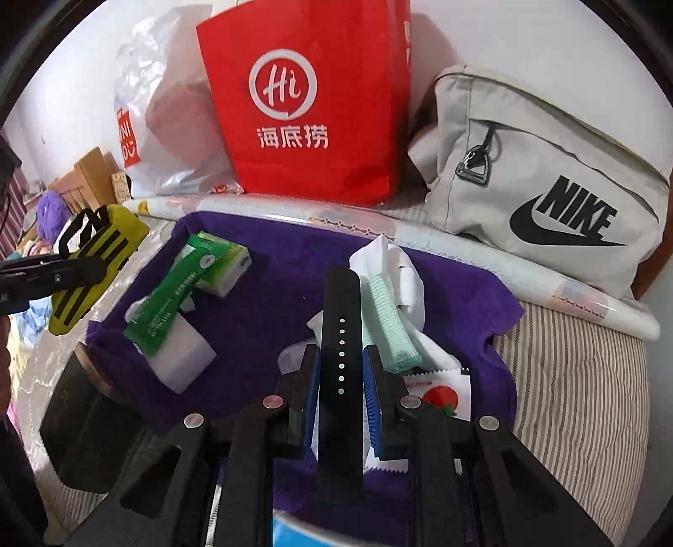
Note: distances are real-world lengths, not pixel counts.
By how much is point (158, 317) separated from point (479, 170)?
30.6 cm

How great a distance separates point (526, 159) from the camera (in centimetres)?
16.4

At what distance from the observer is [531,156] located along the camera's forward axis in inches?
6.29

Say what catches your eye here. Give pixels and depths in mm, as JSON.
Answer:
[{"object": "strawberry sachet", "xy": [442, 396], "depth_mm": 130}, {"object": "grey Nike pouch", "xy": [543, 194], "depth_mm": 167}, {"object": "black strap", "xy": [340, 358], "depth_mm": 120}, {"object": "folded mint cloth", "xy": [387, 333], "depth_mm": 146}, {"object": "green packet", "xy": [168, 303], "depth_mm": 183}, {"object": "purple cloth", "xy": [269, 312], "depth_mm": 217}]

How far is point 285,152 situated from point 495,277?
260 mm

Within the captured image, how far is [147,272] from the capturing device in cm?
22.1

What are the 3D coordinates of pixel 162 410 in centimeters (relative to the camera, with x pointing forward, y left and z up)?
(14.7, 13.8, -9.5)

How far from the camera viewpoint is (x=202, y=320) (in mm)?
214

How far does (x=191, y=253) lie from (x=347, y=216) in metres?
0.16

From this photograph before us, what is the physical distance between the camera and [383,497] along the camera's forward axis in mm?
118

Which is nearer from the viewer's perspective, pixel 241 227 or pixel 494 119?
pixel 494 119

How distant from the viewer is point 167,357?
15.8 centimetres

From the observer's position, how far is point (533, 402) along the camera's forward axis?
0.15 metres

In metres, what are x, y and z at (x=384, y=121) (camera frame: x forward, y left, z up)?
(0.214, -0.041, 0.161)

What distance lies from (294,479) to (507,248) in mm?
259

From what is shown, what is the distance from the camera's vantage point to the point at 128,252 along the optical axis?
12.9 cm

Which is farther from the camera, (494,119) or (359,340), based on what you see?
(494,119)

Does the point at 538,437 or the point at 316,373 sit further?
the point at 538,437
